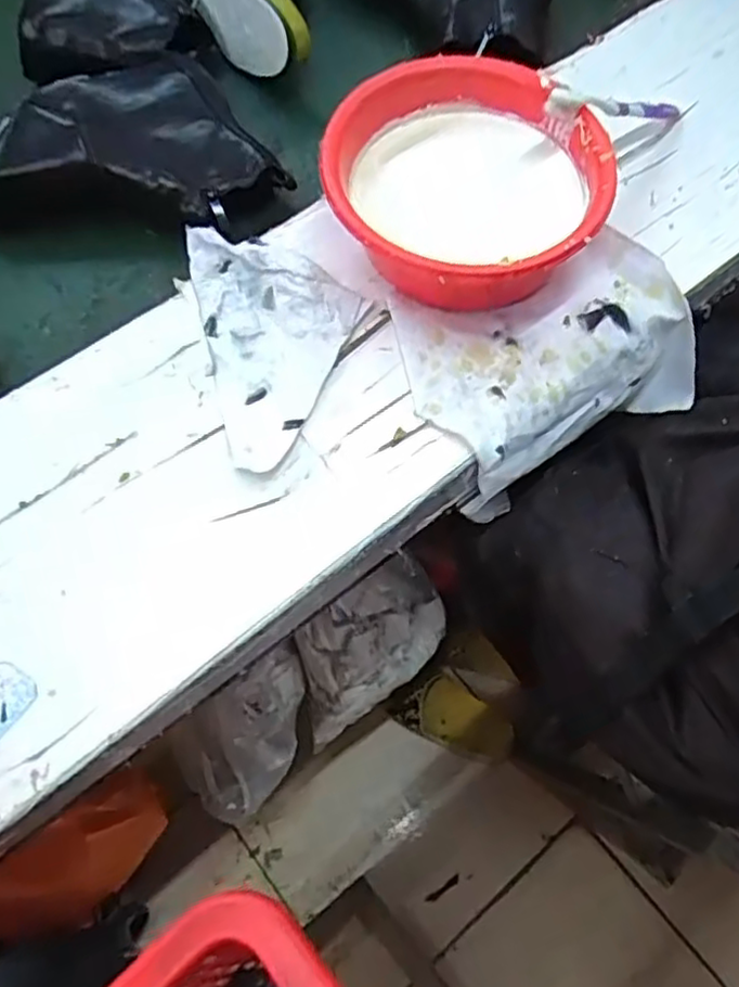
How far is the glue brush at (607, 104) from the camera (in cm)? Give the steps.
Opposite edges: (550, 96), (680, 116)
Physical size across the view ≈ 9.9 cm
Size in pixels = sqrt((680 - 550)^2 + (116 - 96)^2) = 132 px
Focal length ≈ 710 px
Distance from the camera = focal length * physical size / size in pixels = 710 * 9.9 / 132 = 53.2 cm
